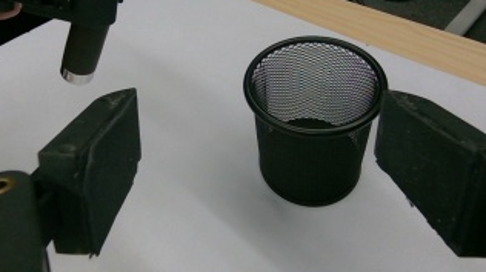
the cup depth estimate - 26.1cm
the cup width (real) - 7.9cm
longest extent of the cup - 12.4cm
